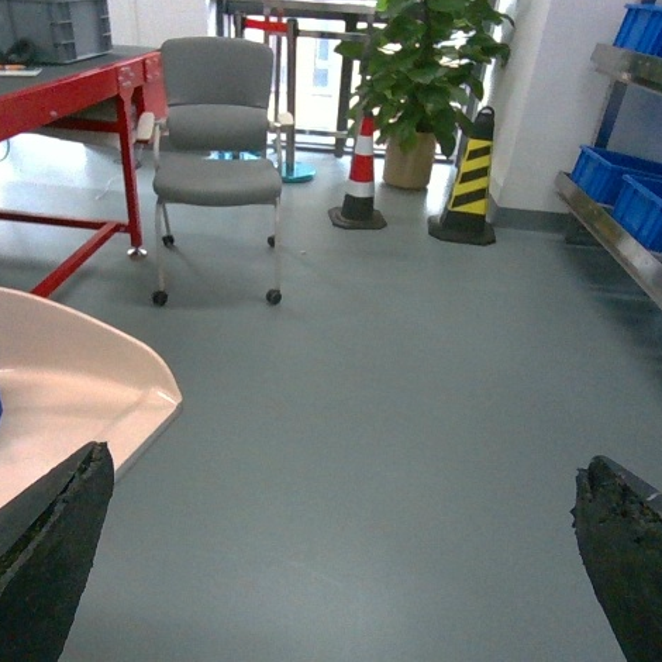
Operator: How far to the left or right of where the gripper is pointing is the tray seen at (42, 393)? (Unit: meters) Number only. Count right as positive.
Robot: -0.151
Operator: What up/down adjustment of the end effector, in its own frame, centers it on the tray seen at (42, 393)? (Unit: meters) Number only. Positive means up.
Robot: -0.115
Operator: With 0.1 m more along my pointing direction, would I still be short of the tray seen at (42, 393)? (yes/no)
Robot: Yes
